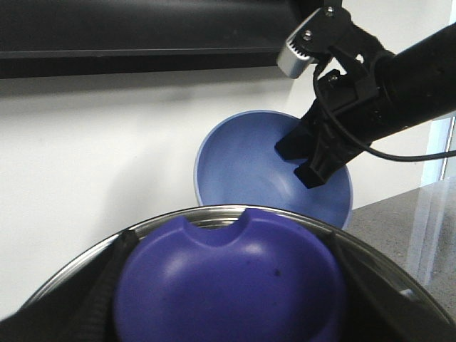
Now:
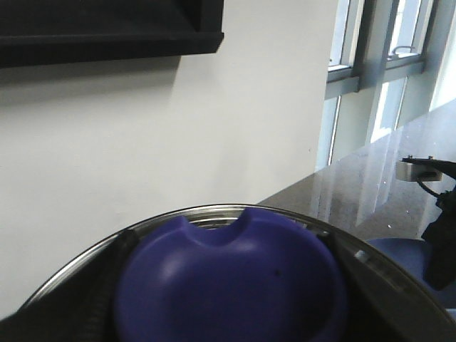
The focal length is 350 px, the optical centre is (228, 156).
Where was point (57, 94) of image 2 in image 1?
[208, 93]
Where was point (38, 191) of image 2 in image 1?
[188, 164]
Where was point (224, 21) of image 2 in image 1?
hidden
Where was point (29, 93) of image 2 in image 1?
[191, 91]
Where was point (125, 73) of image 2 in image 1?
[256, 79]
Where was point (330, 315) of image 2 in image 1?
on the gripper
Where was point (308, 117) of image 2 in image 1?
[415, 130]
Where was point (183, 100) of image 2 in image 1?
[298, 104]
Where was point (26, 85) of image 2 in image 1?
[190, 86]
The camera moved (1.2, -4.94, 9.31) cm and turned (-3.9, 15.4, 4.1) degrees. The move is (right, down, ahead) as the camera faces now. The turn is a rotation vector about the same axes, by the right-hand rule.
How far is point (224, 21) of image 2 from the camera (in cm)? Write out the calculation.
In image 1: hidden, so can't triangulate
Estimated depth ≈ 48.3 cm
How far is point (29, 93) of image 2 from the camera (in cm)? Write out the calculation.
In image 1: (191, 91)
Lens distortion: small
With the camera's turn undone = (191, 91) rotated by (3.9, -15.4, -4.1) degrees = (83, 67)
Shift in x = 83 − 29 = 54 px
Pixels from centre = 83 − 228 = -145 px
Depth = (focal length × move right − pixels from centre × move ahead) / shift = (350 × 1.2 − (-145) × 9.31) / 54 = (420 − (-1349.95)) / 54 = 1769.95 / 54 = 32.8 cm
